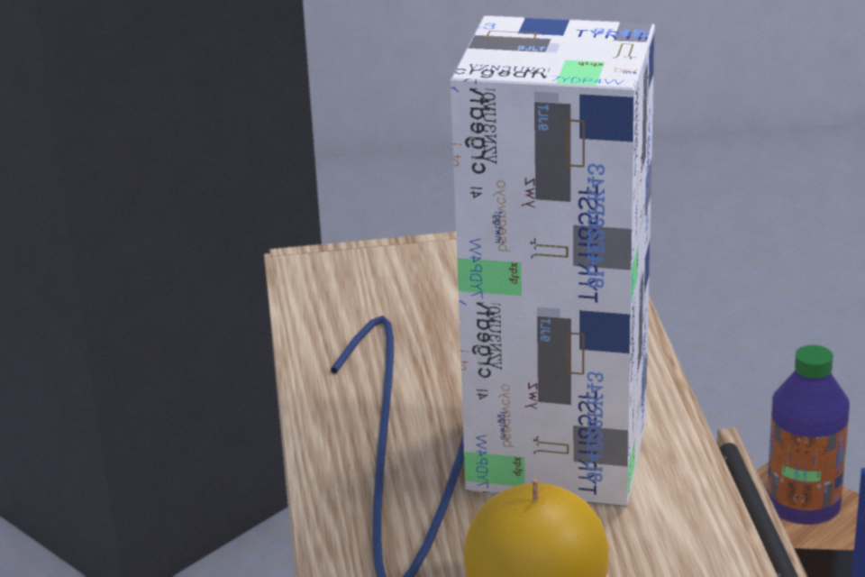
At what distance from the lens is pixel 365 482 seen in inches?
35.48

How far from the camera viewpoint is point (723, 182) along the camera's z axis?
4.078 metres

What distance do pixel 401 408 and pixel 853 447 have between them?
7.793 feet

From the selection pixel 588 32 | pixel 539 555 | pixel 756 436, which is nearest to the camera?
pixel 539 555

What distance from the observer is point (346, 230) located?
12.975 feet

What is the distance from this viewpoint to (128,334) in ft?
8.951

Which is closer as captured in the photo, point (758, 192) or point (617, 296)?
point (617, 296)

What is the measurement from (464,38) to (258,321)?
140.7cm

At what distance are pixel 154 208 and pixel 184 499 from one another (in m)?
0.503

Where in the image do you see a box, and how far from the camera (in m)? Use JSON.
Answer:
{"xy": [553, 251], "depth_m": 0.817}

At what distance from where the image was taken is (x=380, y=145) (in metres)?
4.260

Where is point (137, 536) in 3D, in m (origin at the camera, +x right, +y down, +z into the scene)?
(-0.451, 0.379, 2.881)

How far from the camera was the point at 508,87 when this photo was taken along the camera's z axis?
2.568 feet

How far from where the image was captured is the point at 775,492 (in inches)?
61.64

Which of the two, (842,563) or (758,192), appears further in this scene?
(758,192)

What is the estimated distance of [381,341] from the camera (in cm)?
101.3

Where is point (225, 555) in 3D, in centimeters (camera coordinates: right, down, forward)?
(-33.1, 42.7, 301.4)

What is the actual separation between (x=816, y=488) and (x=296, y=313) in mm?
653
